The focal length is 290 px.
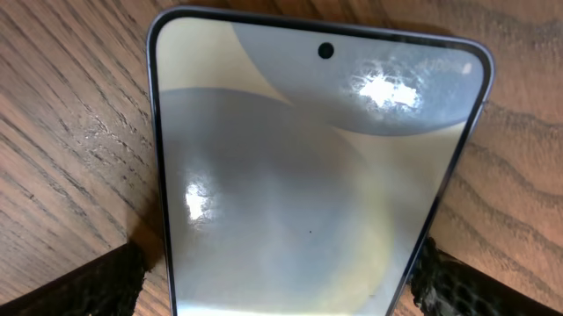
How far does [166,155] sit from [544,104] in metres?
0.10

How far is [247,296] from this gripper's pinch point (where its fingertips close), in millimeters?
18

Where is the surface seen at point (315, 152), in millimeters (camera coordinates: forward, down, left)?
(76, -2, -9)

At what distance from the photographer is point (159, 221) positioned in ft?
0.29

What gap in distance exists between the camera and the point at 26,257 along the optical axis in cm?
9.6

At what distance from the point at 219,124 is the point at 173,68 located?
0.02 meters

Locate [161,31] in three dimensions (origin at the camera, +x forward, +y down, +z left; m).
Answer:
(0.065, -0.029, 0.028)

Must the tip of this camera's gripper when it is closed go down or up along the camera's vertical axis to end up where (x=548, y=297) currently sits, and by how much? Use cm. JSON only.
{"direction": "down", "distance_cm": 1.8}

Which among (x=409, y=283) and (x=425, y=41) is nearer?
(x=425, y=41)

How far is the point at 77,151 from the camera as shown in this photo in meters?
0.08

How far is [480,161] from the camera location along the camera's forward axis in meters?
0.08

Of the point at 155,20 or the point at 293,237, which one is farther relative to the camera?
the point at 293,237

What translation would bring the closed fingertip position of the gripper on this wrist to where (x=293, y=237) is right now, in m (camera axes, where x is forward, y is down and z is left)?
(-0.008, -0.009, -0.004)

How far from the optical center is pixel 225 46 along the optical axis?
0.07 m

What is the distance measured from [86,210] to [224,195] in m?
0.04

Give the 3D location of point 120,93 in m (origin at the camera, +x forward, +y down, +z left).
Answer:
(0.072, -0.016, 0.041)

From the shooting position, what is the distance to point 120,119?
0.246 feet

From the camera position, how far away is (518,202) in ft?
0.29

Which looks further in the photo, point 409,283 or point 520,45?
point 409,283

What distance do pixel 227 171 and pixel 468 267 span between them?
0.229 ft

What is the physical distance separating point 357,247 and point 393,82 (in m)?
0.05

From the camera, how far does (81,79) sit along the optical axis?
7.0 cm

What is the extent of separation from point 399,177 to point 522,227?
50mm

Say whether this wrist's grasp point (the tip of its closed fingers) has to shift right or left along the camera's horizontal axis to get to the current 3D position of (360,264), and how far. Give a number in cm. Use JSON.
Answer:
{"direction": "right", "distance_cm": 2.6}

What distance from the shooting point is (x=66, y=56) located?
0.07 metres
